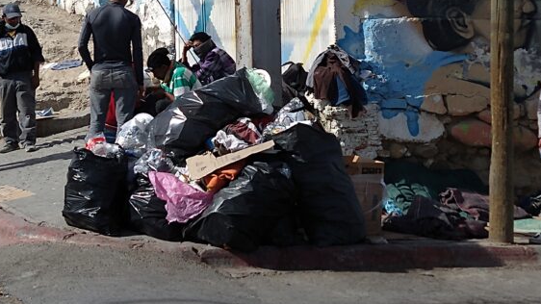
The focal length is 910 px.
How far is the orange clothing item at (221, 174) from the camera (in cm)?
640.6
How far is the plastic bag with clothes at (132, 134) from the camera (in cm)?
752.7
